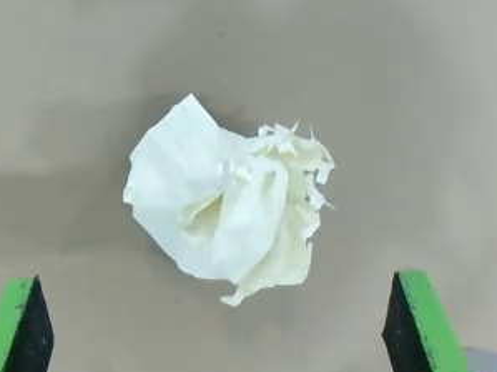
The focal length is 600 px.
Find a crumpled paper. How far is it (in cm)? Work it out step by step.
Position in the image: (228, 211)
Opposite edges: (129, 175), (315, 232)
Apparent size = √((315 - 129)² + (232 - 175)²) = 195 px
Real size ≈ 5.6 cm
Distance from the camera = focal length · real size / apparent size = 600 · 5.6 / 195 = 17.2 cm
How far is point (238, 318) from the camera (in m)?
0.211
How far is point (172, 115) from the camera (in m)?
0.181
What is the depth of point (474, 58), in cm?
19.4
